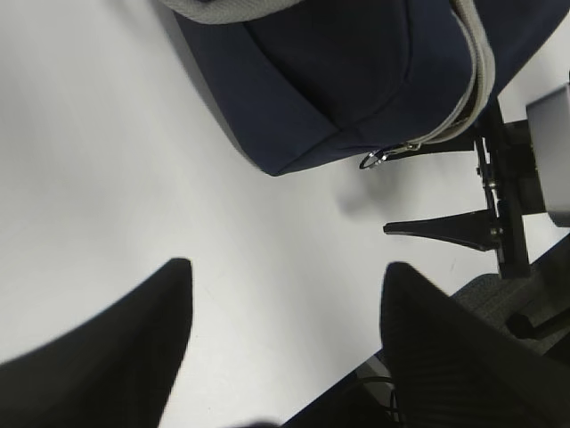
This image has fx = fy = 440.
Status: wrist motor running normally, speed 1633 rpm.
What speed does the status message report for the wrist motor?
The wrist motor's reported speed is 1633 rpm.
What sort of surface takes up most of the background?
A plain, pale grey surface
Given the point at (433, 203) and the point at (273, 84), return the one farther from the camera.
It's the point at (433, 203).
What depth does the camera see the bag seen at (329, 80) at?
I'd say 21.8 centimetres.
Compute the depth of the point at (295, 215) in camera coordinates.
It's roughly 34.3 centimetres from the lens.
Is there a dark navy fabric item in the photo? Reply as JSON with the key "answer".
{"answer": "yes"}
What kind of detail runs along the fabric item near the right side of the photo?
A curved strip of grey trim that looks like a zip runs along it.
